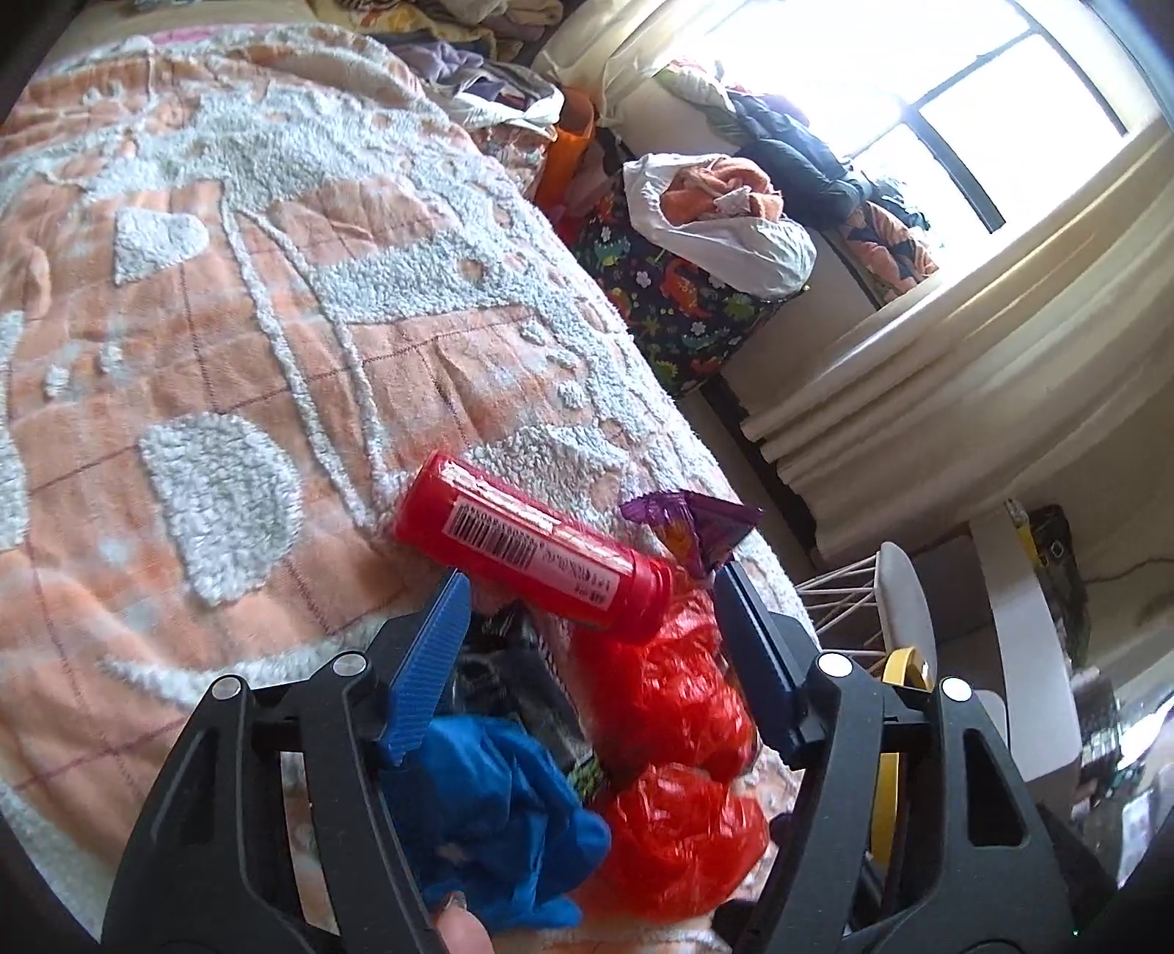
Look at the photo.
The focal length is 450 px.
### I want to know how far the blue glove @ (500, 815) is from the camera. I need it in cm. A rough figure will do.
~8 cm.

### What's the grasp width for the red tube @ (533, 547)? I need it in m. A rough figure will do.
~0.03 m.

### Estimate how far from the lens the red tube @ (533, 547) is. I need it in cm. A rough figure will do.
~13 cm.

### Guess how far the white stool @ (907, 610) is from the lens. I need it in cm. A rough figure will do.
~69 cm.

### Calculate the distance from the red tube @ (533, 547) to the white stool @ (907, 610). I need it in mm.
~891 mm.

